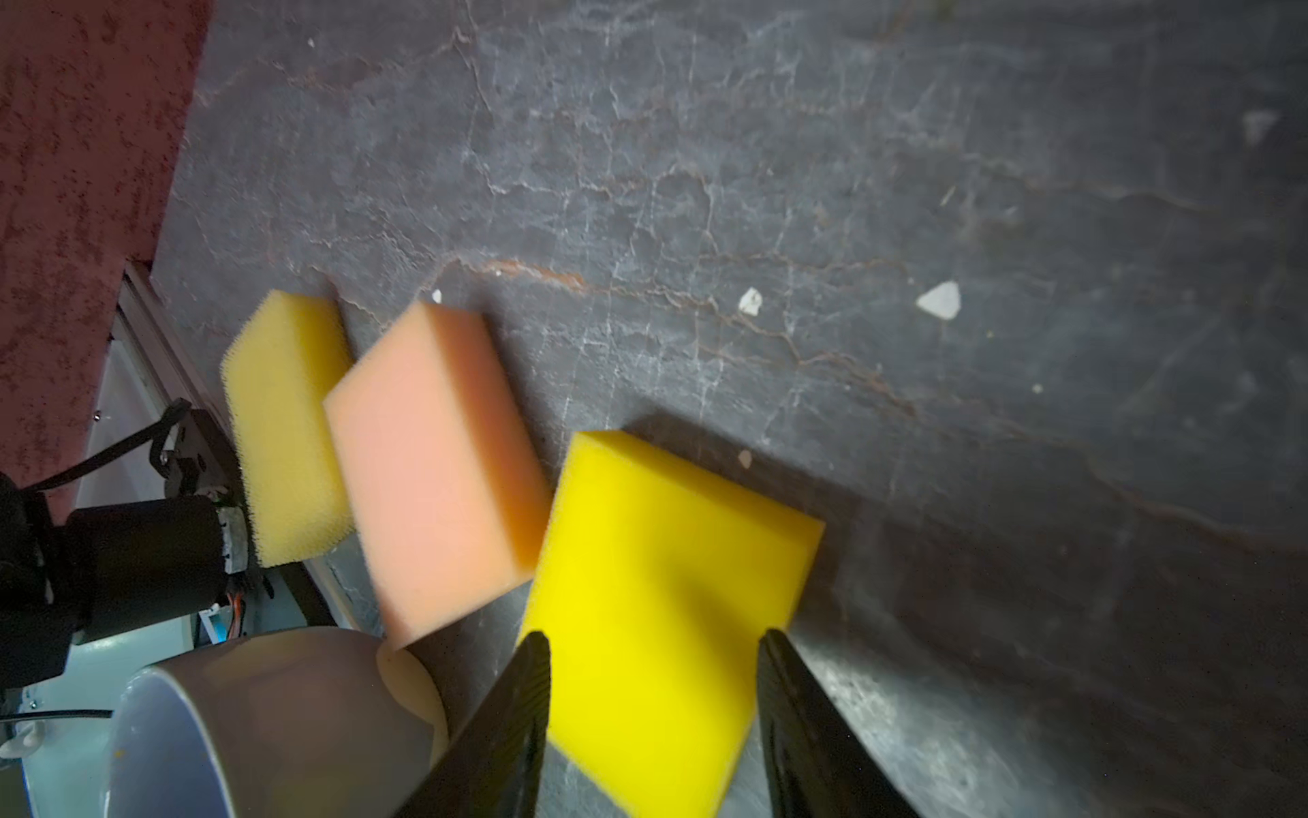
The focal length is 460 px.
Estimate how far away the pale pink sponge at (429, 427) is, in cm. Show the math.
Real span ≈ 10.0 cm
Edge pixels: (399, 319), (480, 606)
Span in pixels = √((480 − 399)² + (606 − 319)²) = 298 px
Depth = focal length × real span ÷ span in pixels = 460 × 10.0 ÷ 298 = 15.4 cm
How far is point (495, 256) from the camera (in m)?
0.189
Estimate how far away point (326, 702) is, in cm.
15.4
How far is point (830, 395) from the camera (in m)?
0.126
